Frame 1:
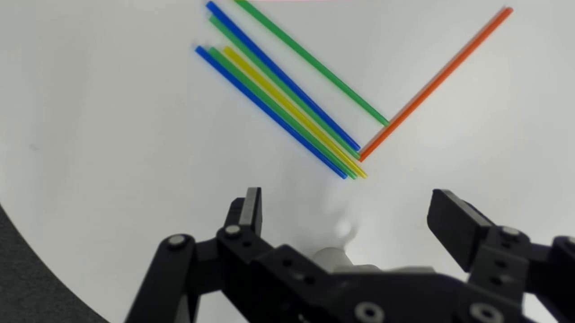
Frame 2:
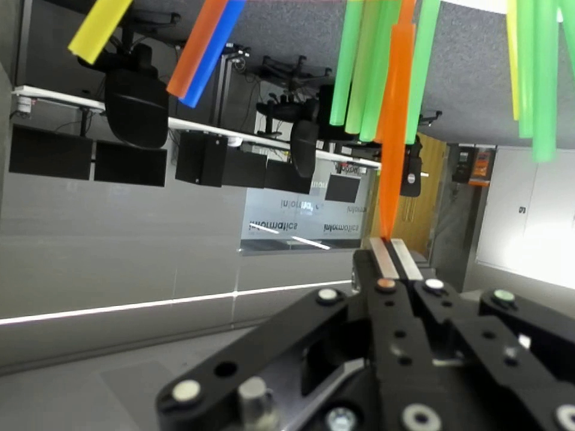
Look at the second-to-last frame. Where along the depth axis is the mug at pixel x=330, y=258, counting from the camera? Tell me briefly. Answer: Roughly 46.4 cm.
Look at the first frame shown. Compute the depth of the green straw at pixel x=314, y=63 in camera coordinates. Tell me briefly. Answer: Estimated at 36.2 cm.
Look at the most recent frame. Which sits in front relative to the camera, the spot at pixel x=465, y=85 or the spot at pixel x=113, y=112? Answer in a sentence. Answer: The spot at pixel x=113, y=112 is nearer.
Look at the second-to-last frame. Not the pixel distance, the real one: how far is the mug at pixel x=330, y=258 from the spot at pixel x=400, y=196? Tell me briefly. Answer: About 14.0 cm.
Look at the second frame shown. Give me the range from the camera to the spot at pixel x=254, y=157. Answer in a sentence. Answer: The camera is 406.3 cm from the spot at pixel x=254, y=157.
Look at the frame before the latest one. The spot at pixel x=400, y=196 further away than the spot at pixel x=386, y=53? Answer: yep
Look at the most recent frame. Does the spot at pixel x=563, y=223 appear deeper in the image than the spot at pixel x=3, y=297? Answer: yep
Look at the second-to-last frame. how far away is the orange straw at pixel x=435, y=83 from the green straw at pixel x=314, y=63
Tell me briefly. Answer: approx 16.2 cm
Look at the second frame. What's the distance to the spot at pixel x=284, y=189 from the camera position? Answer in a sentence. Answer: The camera is 441.7 cm from the spot at pixel x=284, y=189.
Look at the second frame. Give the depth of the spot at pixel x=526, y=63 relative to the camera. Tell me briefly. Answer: Estimated at 16.2 cm.
